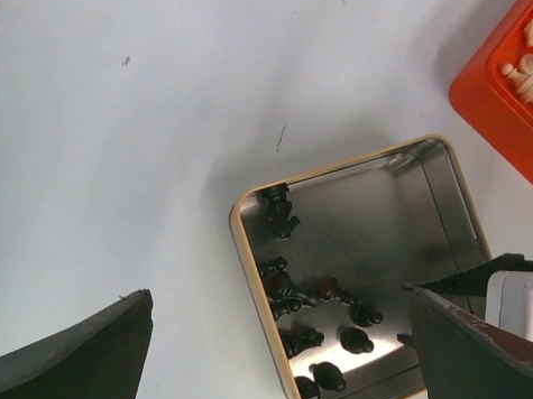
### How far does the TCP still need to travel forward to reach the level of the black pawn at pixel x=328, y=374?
About 5.5cm.

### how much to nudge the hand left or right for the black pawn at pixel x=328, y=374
Probably 3.6cm to the right.

